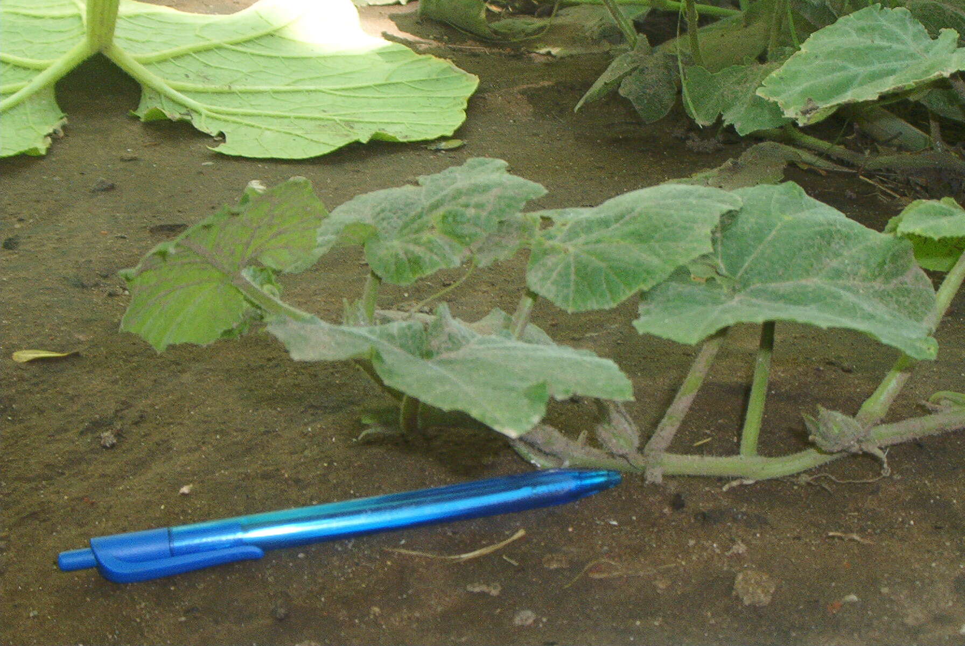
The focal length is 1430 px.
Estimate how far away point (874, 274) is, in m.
0.383
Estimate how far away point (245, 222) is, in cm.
35.6
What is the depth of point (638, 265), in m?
0.368
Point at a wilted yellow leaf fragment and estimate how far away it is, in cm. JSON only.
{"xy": [39, 355], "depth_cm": 46.4}
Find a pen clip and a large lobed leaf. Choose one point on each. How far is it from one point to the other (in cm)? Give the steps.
Pen clip: at (157, 555), depth ≈ 36.5 cm
Large lobed leaf: at (462, 365), depth ≈ 34.2 cm
Offset across the image ≈ 9.2 cm
Depth offset = 36.5 − 34.2 = 2.3 cm
Distance = √(offset across the image² + depth offset²) = √(9.2² + 2.3²) = 9.5 cm
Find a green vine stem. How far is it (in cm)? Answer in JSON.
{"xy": [680, 405], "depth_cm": 39.3}
